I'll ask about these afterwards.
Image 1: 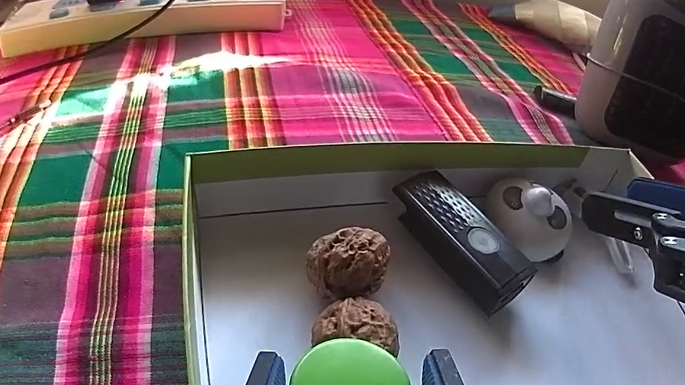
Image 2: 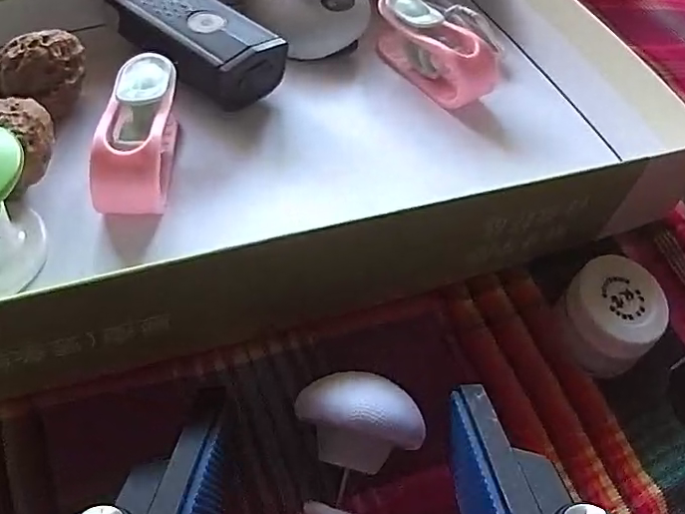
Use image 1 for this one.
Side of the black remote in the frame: right.
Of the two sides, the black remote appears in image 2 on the left.
